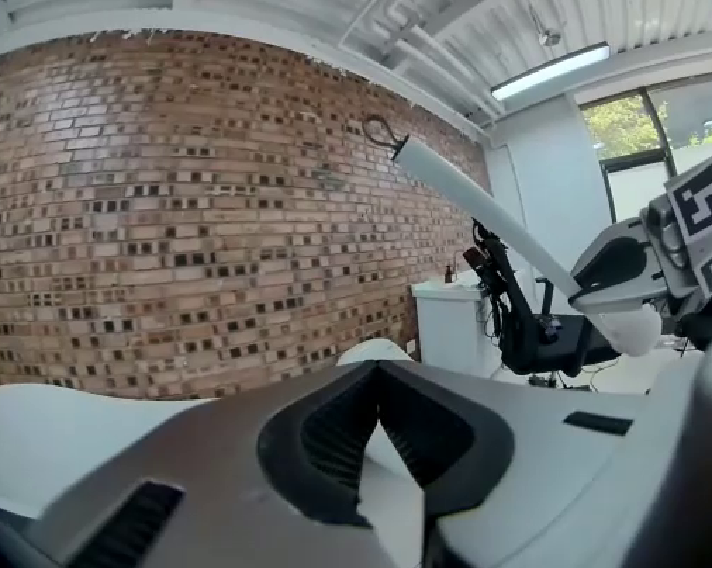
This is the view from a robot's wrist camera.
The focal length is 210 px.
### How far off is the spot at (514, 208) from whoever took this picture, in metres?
2.242 m

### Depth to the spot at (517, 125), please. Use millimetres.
1841 mm

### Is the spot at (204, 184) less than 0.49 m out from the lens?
no

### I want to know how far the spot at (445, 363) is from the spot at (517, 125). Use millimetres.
3018 mm

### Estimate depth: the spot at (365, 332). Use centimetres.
132.0 cm

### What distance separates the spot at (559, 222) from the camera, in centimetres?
182.0 cm

